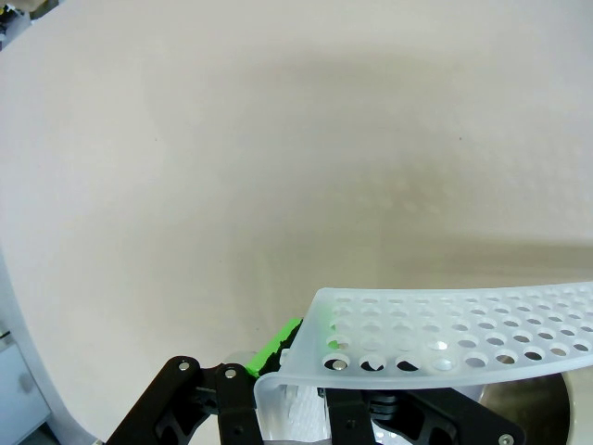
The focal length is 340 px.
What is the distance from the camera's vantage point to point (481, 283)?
0.537 feet

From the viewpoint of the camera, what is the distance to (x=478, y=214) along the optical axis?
155 mm

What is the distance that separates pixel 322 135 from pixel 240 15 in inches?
3.33

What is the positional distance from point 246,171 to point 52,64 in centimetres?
21.7

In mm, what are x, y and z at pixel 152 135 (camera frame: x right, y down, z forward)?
(-94, -59, 200)

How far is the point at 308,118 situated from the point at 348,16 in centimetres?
5.9

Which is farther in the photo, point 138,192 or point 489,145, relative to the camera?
point 138,192

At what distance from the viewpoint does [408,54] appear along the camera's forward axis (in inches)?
5.61

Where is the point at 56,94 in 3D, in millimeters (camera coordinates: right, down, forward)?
(-206, -114, 219)

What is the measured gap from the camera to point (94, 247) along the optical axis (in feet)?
0.819

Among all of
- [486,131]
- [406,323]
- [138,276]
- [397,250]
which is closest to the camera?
[406,323]

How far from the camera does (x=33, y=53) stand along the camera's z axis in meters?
0.218

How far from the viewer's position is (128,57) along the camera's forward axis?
0.617ft

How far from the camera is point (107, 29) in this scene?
0.611 feet

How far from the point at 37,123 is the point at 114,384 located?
0.932 ft

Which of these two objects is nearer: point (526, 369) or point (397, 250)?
point (526, 369)

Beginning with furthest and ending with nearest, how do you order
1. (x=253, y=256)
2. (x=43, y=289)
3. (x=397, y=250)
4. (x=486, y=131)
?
(x=43, y=289), (x=253, y=256), (x=397, y=250), (x=486, y=131)

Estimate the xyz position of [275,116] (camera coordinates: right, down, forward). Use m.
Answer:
(-0.011, -0.059, 0.172)

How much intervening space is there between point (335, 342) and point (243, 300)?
0.114 metres

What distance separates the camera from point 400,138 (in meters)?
0.157

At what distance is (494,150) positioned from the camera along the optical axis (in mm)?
143

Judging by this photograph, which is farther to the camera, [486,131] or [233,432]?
[486,131]

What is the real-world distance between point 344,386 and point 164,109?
0.185 meters
